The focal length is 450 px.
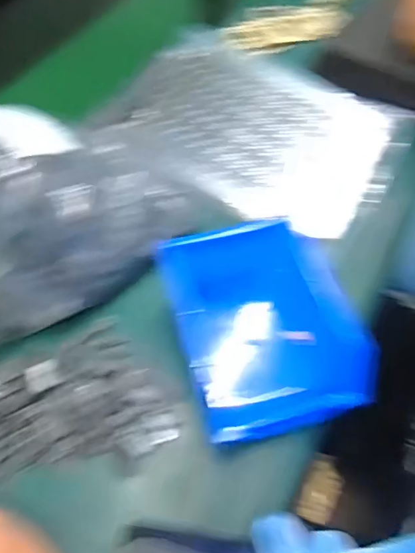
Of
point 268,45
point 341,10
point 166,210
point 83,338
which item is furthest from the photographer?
point 341,10

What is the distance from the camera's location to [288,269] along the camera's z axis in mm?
353

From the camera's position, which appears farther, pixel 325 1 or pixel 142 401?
pixel 325 1

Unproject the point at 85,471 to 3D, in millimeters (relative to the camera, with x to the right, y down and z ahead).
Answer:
(-85, 136, 320)

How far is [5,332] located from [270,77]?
396 millimetres

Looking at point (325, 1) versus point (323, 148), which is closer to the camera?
point (323, 148)

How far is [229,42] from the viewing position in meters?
0.555

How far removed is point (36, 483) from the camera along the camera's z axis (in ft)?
1.003

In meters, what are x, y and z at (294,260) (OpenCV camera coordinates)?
(0.066, -0.013, 0.351)

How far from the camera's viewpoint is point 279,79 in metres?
0.516

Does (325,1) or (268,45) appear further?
(325,1)

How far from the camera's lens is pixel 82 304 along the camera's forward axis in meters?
0.357

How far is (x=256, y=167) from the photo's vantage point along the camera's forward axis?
444 mm

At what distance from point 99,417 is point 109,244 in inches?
5.06

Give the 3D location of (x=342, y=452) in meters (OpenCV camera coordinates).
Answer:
(0.205, 0.267, 0.723)

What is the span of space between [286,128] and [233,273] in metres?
0.203

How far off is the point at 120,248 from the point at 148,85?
0.768 feet

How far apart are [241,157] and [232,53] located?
179 mm

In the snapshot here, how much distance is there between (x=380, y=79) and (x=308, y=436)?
0.390 meters

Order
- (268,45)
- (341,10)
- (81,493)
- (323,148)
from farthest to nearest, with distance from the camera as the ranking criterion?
(341,10)
(268,45)
(323,148)
(81,493)

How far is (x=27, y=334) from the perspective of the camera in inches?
13.39

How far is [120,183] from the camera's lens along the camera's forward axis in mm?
372

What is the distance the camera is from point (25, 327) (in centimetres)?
33.9
